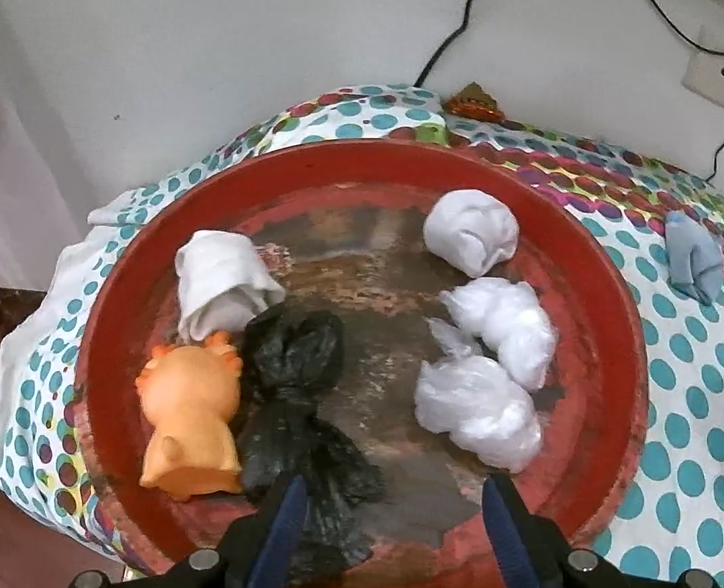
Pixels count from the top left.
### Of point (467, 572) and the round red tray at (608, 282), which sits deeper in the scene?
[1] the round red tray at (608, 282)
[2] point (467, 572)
[1] the round red tray at (608, 282)

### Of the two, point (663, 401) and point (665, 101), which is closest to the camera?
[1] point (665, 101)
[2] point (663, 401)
[2] point (663, 401)

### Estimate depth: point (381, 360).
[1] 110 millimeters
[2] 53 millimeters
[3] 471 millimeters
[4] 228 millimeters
[4] 228 millimeters

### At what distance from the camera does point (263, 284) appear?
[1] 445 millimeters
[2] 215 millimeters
[2] 215 millimeters

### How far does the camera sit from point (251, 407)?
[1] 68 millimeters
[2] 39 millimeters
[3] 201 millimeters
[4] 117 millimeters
[3] 201 millimeters

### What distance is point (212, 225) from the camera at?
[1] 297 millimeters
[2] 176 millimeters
[1] 297 millimeters

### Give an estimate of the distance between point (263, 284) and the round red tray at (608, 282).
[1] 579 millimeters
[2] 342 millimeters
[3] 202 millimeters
[3] 202 millimeters

